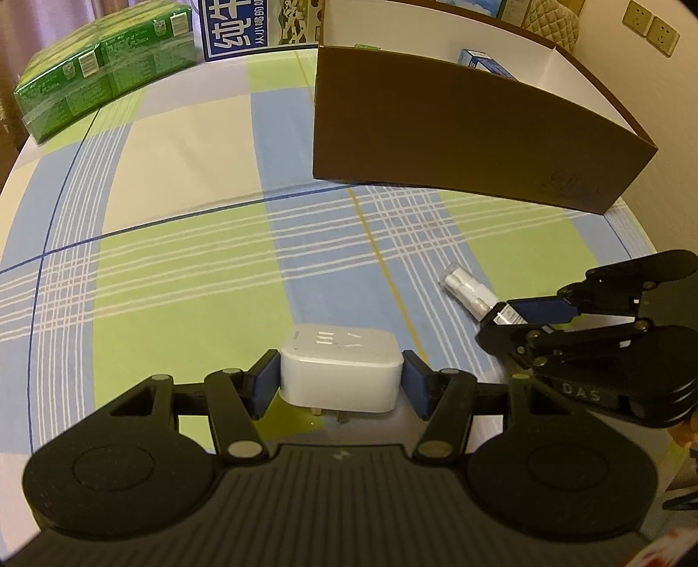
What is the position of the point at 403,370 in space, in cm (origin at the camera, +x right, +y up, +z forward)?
(2.7, -4.0, 13.5)

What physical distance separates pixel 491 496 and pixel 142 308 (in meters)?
0.224

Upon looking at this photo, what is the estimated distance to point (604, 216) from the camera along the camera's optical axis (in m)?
0.292

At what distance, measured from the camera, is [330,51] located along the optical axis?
6.35 inches

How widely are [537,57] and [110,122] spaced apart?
1.949ft

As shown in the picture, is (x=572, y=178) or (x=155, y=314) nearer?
(x=155, y=314)

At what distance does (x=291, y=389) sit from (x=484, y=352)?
13.4 centimetres

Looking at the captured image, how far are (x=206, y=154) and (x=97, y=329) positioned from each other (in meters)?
0.183

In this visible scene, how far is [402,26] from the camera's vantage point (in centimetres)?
32.4

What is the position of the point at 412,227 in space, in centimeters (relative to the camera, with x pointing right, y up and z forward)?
(5.6, 4.0, 25.0)

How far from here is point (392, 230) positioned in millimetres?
246

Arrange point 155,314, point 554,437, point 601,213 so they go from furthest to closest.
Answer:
point 601,213
point 155,314
point 554,437

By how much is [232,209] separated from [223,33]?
12.37 inches

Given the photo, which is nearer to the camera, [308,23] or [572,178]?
[572,178]

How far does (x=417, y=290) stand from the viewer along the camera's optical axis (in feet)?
0.727

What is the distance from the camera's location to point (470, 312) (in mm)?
215

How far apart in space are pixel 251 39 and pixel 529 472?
522mm

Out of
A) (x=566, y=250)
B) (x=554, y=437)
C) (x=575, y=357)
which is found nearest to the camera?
(x=554, y=437)

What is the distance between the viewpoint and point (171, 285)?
20.6 centimetres

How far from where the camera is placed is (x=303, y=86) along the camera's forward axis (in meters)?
0.342

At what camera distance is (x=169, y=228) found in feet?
0.750

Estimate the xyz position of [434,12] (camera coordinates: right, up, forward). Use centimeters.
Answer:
(12.0, 34.0, 30.0)

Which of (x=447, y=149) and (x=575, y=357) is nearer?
(x=575, y=357)
